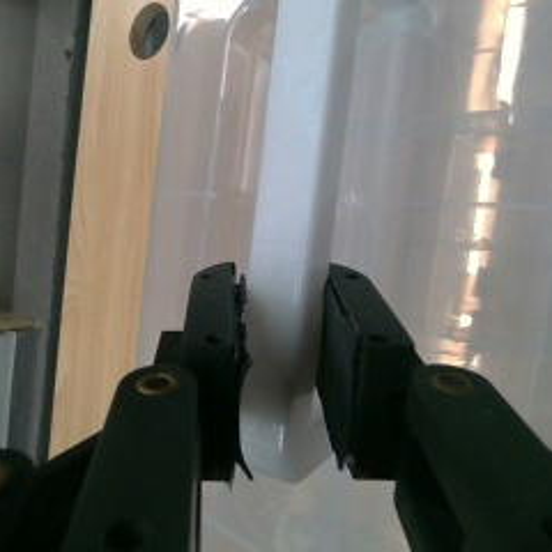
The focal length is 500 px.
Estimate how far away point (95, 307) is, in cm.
48.2
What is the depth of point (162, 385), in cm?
7.6
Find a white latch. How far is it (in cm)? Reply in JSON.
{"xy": [288, 251], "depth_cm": 10.4}
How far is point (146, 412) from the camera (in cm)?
6.8
